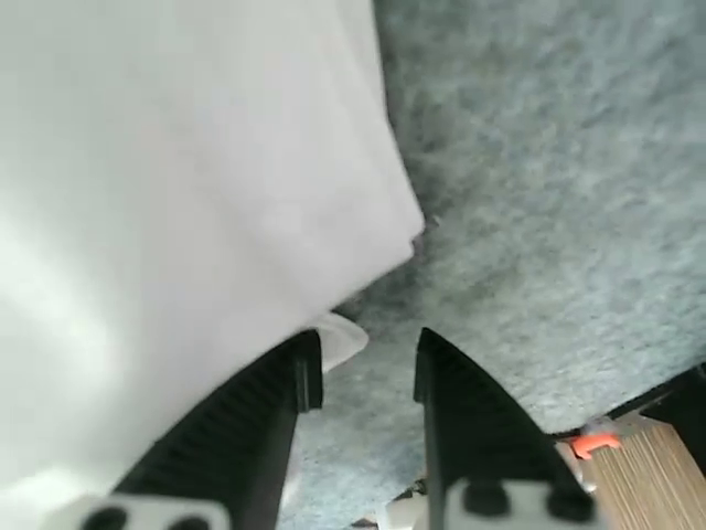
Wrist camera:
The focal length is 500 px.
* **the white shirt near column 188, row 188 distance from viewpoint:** 86 mm
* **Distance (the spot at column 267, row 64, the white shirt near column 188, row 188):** 26 mm
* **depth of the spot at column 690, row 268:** 138 mm
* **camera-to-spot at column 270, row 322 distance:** 116 mm
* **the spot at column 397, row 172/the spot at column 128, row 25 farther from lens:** the spot at column 397, row 172
